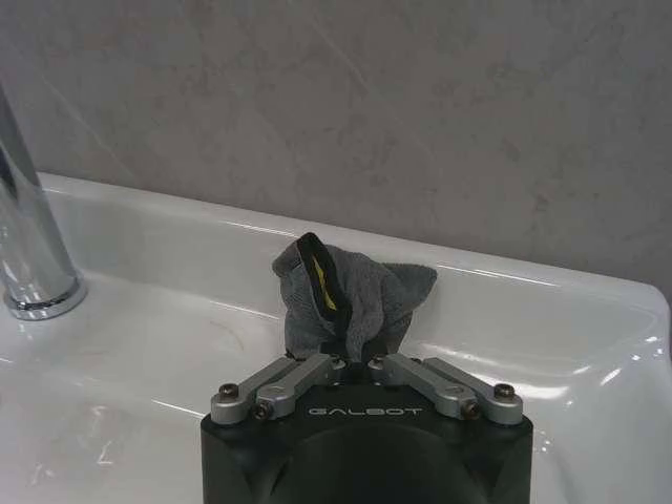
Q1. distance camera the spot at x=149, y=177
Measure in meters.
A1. Estimated at 0.305 meters.

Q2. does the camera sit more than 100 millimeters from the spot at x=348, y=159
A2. yes

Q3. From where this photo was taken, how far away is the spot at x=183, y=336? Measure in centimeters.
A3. Its depth is about 28.1 centimeters.

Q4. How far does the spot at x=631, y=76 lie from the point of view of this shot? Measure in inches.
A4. Roughly 8.3 inches from the viewpoint.

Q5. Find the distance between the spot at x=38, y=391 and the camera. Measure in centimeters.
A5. Estimated at 24.6 centimeters.

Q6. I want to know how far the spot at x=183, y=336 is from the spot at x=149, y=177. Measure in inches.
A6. About 4.8 inches, straight-line.

